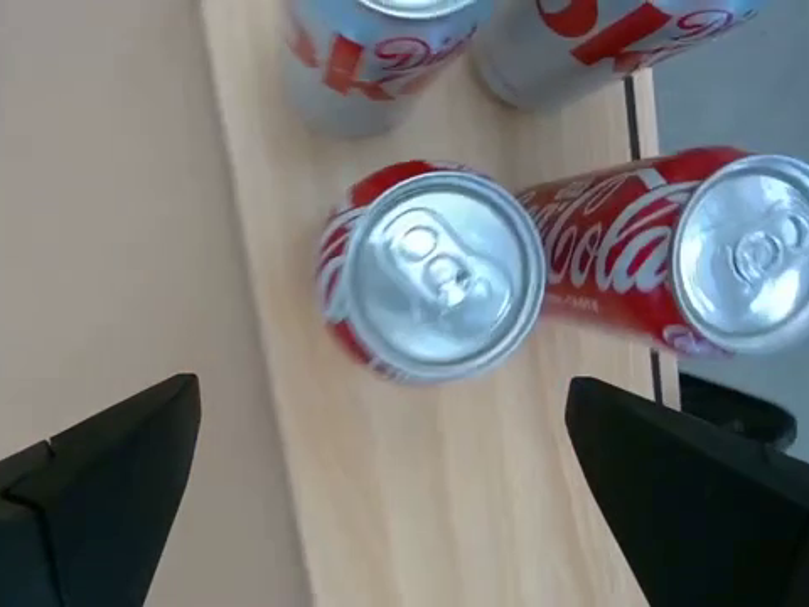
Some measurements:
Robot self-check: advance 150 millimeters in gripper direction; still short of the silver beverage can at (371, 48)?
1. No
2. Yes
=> 1. No
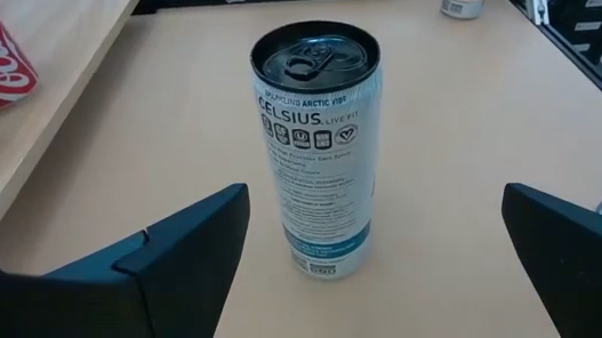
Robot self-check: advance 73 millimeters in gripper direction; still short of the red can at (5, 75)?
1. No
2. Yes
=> 2. Yes
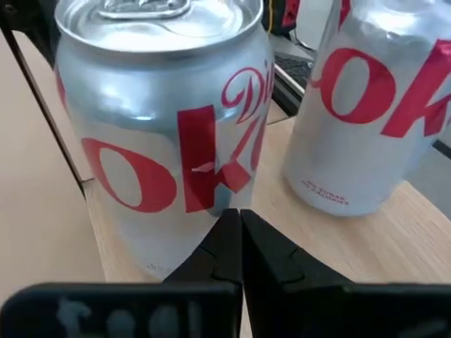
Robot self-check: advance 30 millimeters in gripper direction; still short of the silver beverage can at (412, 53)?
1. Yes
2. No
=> 2. No
